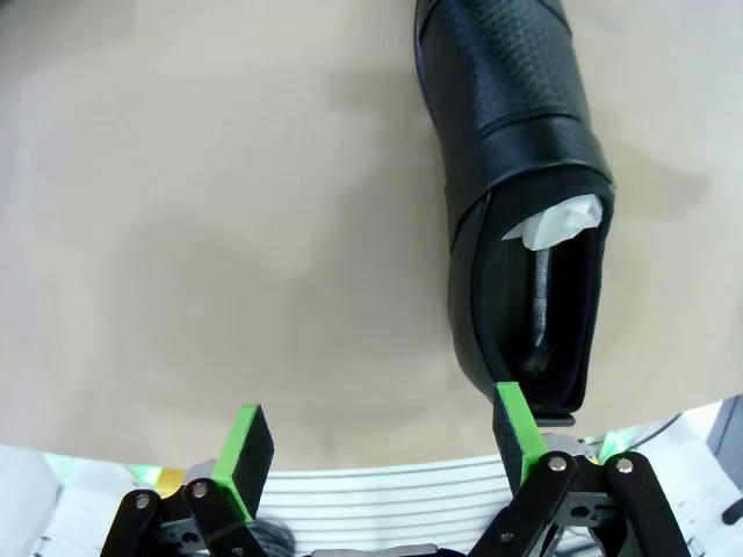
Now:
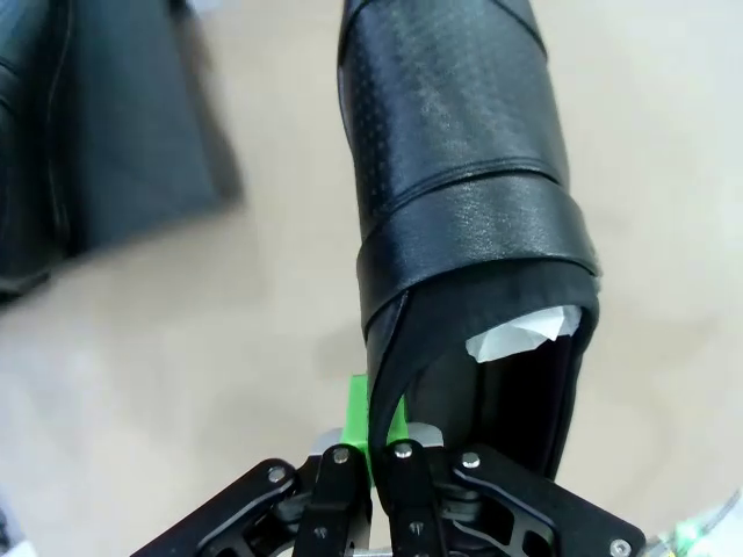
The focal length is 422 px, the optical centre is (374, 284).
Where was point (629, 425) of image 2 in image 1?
hidden
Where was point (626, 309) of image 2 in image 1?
[604, 114]
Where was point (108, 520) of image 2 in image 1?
out of view
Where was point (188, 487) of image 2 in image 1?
[27, 277]
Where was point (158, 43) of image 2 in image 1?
out of view
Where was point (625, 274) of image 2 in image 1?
[608, 70]
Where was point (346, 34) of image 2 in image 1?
on the gripper
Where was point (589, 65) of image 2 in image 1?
out of view
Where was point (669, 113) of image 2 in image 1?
out of view
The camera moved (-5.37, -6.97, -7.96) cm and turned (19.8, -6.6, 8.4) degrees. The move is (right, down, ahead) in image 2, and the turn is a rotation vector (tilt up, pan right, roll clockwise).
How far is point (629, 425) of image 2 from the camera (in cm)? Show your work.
Match in image 1: hidden, so can't triangulate
Depth ≈ 31.1 cm
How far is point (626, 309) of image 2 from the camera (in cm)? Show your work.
Match in image 1: (604, 114)
Lens distortion: too large to triangulate
Depth ≈ 30.8 cm
